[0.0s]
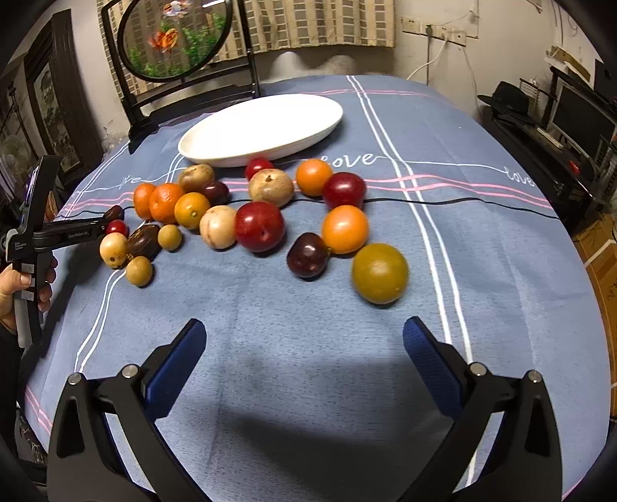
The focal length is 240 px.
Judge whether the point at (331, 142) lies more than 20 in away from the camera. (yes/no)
No
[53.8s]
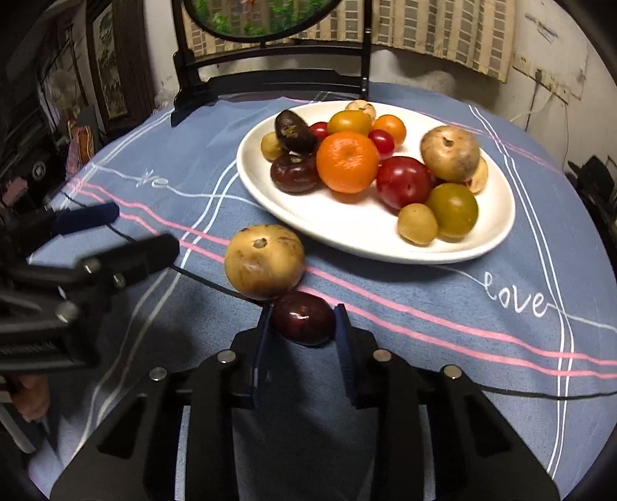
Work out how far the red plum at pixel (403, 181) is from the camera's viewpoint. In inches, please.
The red plum at pixel (403, 181) is at a depth of 5.7 in.
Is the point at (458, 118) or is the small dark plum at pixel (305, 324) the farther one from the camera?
Depth comparison of the point at (458, 118) and the small dark plum at pixel (305, 324): the farther is the point at (458, 118).
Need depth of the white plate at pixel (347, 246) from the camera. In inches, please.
As far as I can tell, the white plate at pixel (347, 246) is 4.6 in from the camera.
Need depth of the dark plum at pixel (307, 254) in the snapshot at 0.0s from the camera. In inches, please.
The dark plum at pixel (307, 254) in the snapshot at 0.0s sits 6.3 in from the camera.
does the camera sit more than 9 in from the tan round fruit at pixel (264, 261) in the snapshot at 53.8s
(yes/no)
No
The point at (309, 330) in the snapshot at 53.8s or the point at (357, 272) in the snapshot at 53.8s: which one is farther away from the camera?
In terms of distance to the camera, between the point at (309, 330) in the snapshot at 53.8s and the point at (357, 272) in the snapshot at 53.8s the larger belongs to the point at (357, 272) in the snapshot at 53.8s.
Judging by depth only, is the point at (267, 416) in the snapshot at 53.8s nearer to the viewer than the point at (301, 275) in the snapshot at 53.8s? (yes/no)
Yes
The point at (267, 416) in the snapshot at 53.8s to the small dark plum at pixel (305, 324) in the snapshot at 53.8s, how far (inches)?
In the real scene, the point at (267, 416) in the snapshot at 53.8s and the small dark plum at pixel (305, 324) in the snapshot at 53.8s are separated by 2.1 in, point to point.
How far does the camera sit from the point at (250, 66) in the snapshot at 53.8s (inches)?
The point at (250, 66) in the snapshot at 53.8s is at a depth of 33.6 in.
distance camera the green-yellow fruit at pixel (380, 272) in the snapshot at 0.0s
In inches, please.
Seen from the camera, the green-yellow fruit at pixel (380, 272) in the snapshot at 0.0s lies at a depth of 5.4 in.
